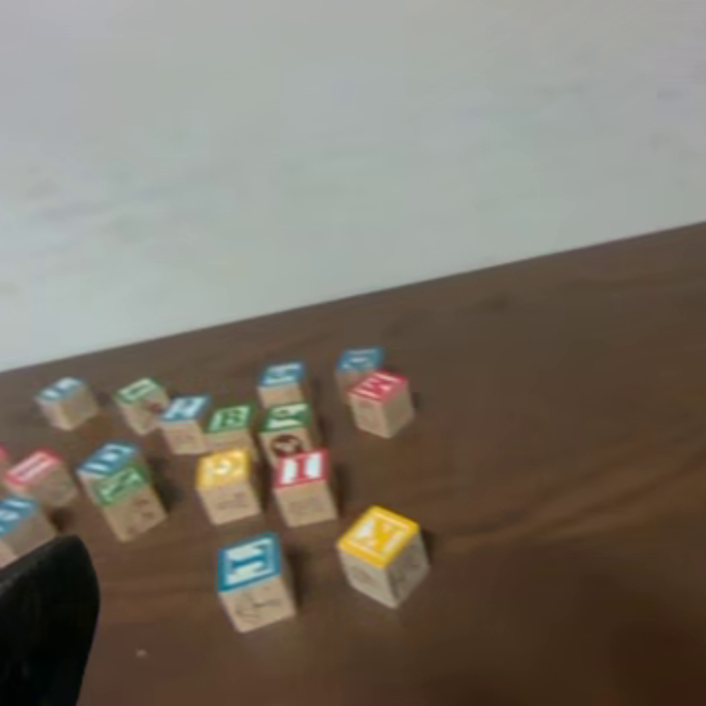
Operator: If the pale block @ (224, 469) were pushed toward the right edge of the photo, would it get horizontally farther from the yellow block @ (381, 532)?
Robot: no
Operator: Counting objects from the left edge of the photo, would the yellow block @ (381, 532) be counted before the pale block @ (224, 469)?
Robot: no
